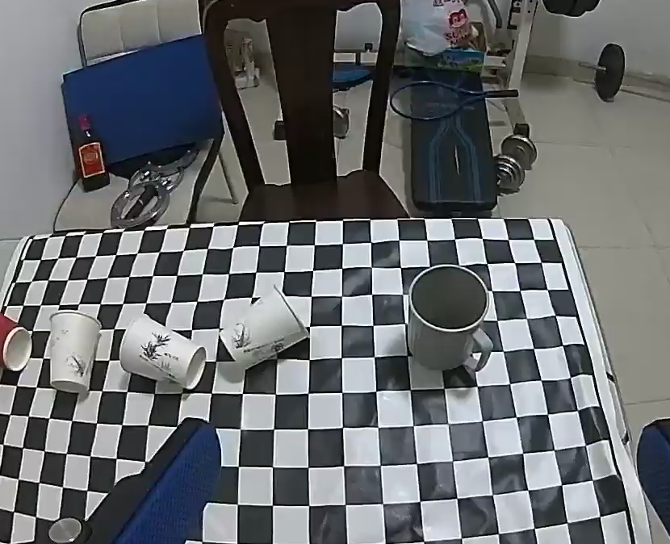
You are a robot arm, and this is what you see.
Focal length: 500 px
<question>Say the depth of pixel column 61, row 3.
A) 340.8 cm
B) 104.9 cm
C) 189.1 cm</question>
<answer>B</answer>
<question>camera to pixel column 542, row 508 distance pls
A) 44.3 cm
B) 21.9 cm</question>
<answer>A</answer>
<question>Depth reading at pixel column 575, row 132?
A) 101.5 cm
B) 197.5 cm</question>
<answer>B</answer>
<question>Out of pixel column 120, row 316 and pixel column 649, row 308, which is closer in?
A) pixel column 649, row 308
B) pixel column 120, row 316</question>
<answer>B</answer>
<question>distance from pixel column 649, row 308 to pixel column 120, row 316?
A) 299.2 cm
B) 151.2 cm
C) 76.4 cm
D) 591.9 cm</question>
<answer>B</answer>
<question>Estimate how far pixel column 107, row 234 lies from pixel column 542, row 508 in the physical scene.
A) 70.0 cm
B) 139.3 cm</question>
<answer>A</answer>
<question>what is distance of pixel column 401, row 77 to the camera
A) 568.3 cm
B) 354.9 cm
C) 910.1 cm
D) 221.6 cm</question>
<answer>D</answer>
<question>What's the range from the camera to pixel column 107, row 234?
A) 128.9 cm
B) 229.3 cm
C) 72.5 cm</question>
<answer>C</answer>
